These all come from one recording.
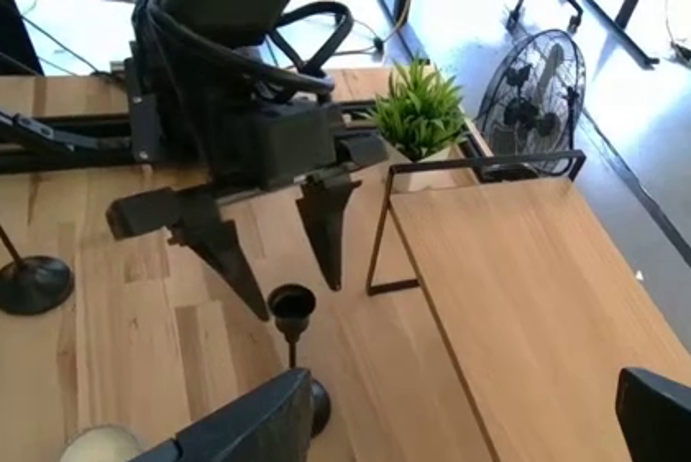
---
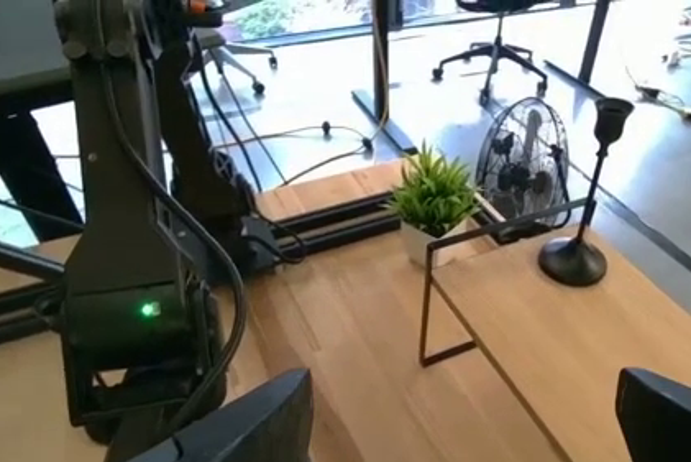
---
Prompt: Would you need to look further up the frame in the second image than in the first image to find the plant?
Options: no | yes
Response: no

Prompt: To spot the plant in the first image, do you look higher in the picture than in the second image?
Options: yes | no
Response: yes

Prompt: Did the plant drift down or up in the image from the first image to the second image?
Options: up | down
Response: down

